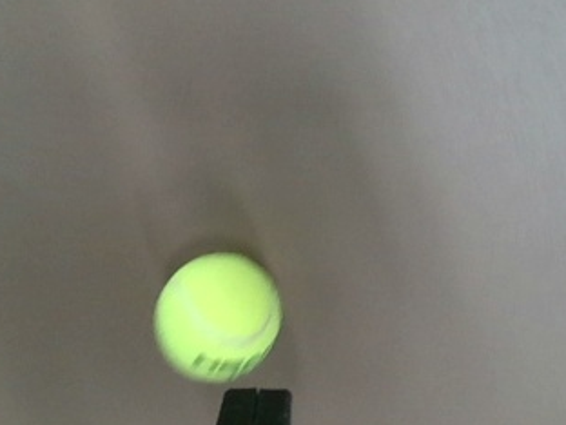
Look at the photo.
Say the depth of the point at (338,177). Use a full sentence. The point at (338,177) has a depth from the camera of 38.6 cm.
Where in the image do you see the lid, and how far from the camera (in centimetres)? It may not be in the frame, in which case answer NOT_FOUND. NOT_FOUND
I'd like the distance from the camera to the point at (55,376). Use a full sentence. The image puts the point at (55,376) at a depth of 44.8 cm.
